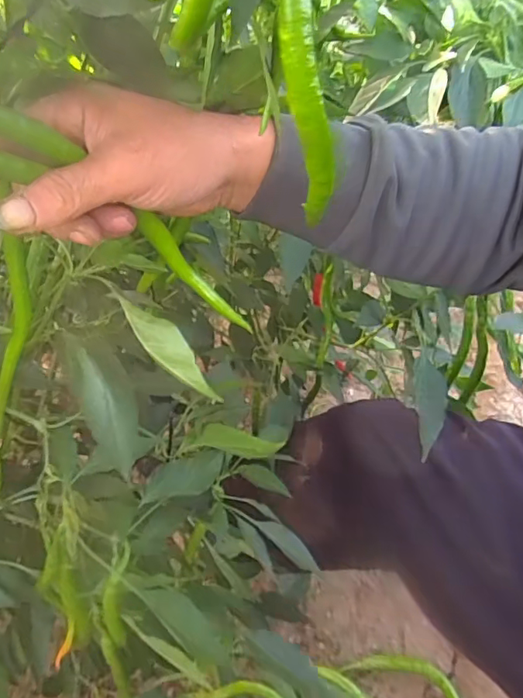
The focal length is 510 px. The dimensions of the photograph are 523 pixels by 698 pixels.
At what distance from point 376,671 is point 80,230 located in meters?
0.778

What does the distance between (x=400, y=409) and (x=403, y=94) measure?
32.1cm

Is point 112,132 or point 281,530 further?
point 281,530

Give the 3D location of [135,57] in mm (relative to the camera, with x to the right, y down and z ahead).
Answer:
(-70, -162, 258)

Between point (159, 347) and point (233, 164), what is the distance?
11.0 cm

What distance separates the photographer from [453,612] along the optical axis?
50.5 centimetres

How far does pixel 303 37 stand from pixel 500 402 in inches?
42.18

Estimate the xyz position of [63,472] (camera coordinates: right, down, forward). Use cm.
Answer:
(-13.4, 8.0, 35.1)

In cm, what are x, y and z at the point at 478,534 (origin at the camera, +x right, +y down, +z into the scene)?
(17.3, 14.4, 46.7)

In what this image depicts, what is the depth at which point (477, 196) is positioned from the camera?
1.067 ft

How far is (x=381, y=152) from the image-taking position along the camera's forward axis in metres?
0.305

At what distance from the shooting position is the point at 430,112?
0.371 m

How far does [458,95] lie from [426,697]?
75.3 centimetres

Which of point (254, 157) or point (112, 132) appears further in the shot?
point (254, 157)

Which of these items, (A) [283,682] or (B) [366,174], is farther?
(A) [283,682]

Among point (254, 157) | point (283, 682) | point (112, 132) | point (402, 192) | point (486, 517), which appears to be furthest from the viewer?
point (283, 682)

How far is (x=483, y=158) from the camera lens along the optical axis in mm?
332

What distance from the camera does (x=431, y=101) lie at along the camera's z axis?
1.218 ft

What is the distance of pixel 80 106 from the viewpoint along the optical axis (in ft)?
0.769

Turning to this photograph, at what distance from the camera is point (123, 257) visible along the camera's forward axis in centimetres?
33.2

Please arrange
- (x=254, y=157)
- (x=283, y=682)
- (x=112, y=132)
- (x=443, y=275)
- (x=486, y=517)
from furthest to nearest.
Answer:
(x=283, y=682)
(x=486, y=517)
(x=443, y=275)
(x=254, y=157)
(x=112, y=132)

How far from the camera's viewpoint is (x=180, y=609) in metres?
0.388

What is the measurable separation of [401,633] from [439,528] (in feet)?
1.440
